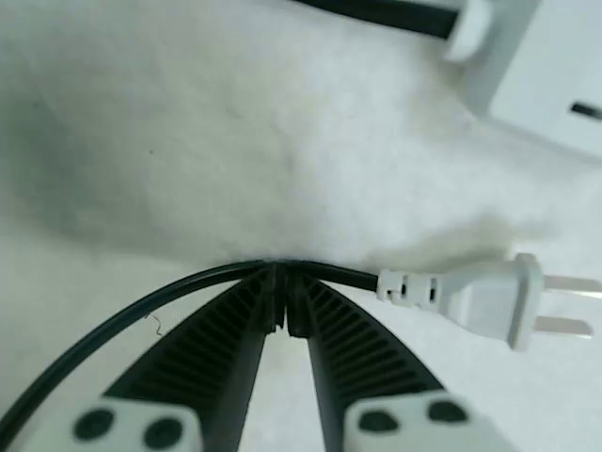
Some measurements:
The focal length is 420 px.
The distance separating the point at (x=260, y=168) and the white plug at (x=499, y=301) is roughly 8.4 cm.
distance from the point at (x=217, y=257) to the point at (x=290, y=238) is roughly 2.7 cm
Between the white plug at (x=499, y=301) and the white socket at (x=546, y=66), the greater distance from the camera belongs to the white plug.
